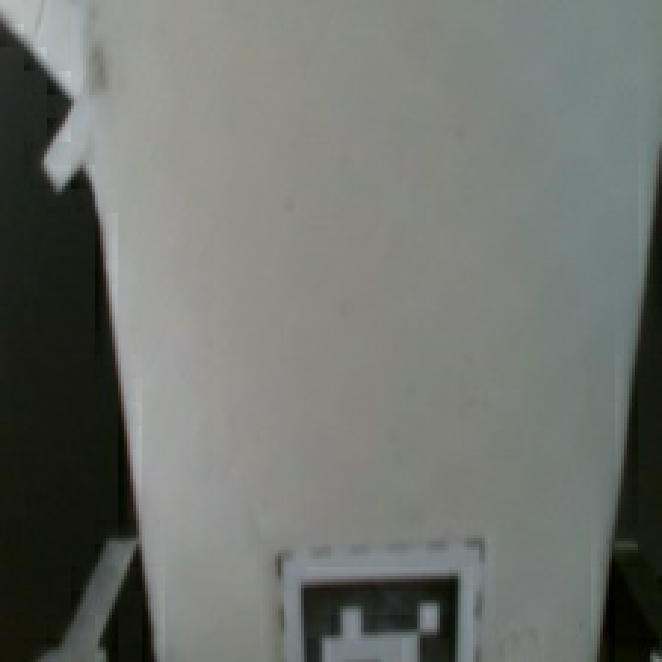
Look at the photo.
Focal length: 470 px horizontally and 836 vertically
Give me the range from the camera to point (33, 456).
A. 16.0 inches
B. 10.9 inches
B.
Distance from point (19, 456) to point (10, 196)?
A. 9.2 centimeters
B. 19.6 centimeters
A.
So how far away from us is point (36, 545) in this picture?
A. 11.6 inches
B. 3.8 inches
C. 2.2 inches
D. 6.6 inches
A.
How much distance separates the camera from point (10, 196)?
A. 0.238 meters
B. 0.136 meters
A.
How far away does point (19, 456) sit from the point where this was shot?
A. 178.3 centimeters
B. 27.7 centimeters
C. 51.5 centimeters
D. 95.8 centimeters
B.
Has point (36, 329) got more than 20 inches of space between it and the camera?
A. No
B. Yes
A.
